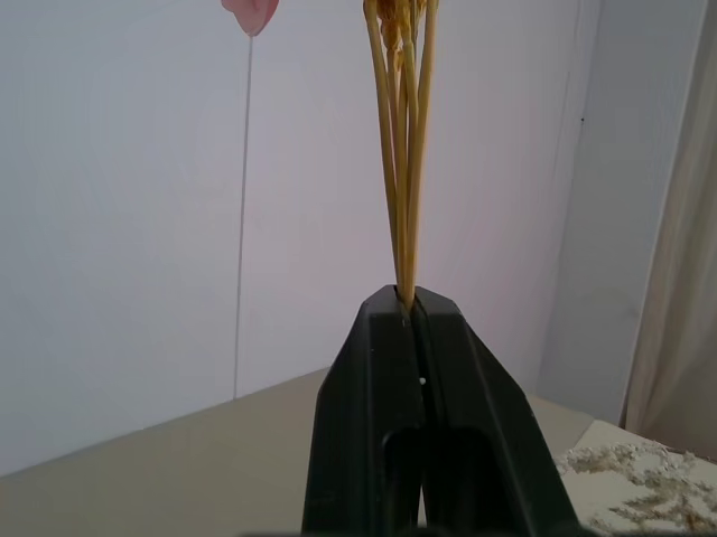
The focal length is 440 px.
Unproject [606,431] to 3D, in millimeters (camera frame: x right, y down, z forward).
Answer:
(388, 250, 683)

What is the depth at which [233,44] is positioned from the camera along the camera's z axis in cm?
54.5

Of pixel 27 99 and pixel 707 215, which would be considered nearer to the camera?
pixel 27 99

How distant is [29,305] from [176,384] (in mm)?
203

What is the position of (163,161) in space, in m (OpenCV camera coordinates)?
(-0.230, -0.131, 0.511)

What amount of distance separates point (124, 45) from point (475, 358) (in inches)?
21.02

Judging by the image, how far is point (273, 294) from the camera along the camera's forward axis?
0.68m

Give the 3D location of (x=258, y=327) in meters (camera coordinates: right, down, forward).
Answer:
(-0.153, 0.083, 0.665)

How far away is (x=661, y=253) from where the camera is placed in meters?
1.22

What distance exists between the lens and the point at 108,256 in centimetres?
48.5

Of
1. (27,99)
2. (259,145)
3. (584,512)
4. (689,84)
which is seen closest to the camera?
(27,99)

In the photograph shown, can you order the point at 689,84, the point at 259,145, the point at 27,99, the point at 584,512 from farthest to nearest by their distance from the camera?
the point at 689,84 → the point at 259,145 → the point at 584,512 → the point at 27,99

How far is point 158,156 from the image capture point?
0.51 metres

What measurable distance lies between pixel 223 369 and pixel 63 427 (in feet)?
0.67

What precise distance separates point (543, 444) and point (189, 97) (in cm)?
56.3

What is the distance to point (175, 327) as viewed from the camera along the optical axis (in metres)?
0.56

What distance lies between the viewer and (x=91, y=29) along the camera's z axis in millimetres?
432

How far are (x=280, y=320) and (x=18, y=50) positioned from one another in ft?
1.49

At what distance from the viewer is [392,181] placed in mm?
85

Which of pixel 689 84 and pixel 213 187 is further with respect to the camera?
pixel 689 84

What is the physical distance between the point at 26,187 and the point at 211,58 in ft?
0.83

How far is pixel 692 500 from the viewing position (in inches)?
20.88

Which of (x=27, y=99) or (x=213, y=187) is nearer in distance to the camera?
(x=27, y=99)
